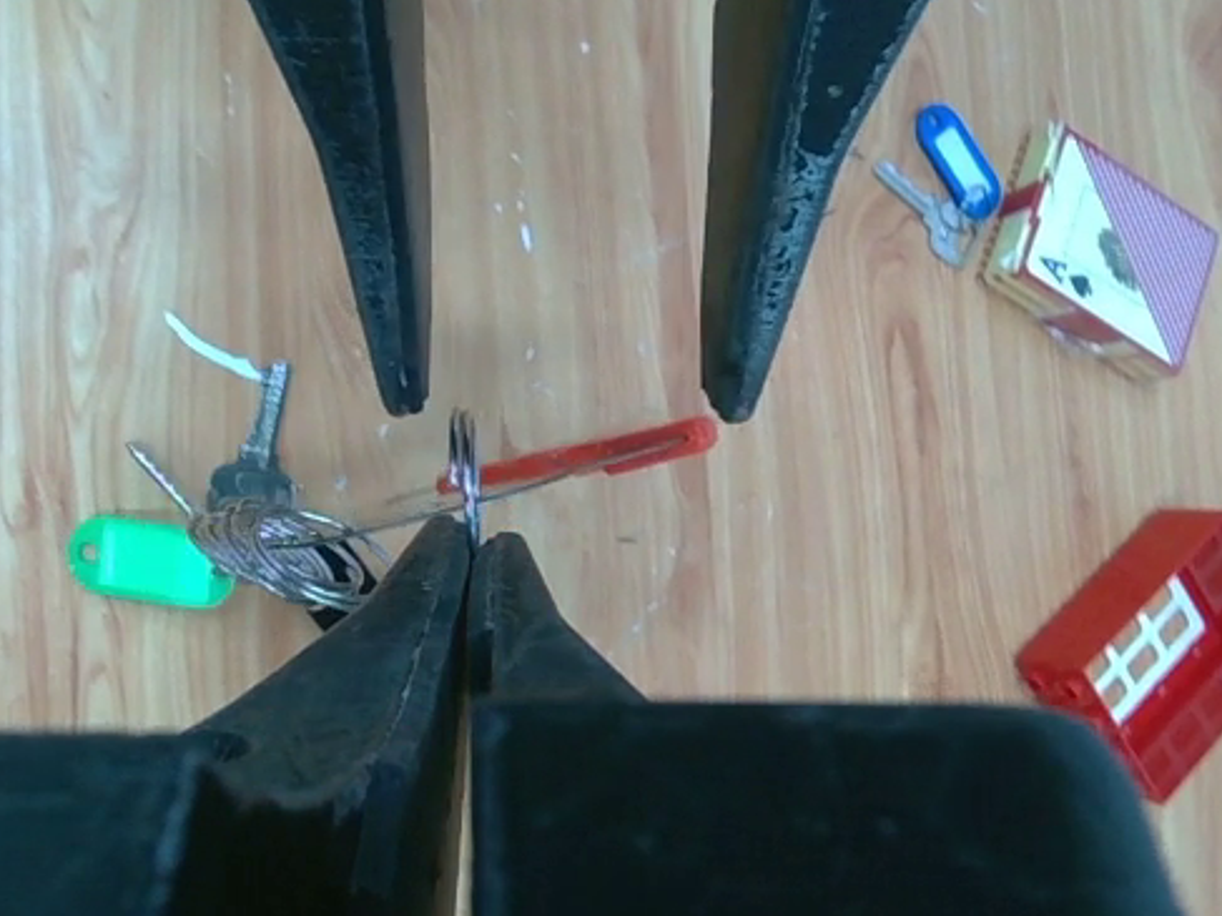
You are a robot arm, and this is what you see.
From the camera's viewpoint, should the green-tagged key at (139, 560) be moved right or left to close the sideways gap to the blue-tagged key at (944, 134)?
right
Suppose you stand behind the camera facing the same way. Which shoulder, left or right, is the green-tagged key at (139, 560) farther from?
right
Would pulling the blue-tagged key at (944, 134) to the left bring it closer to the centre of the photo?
yes
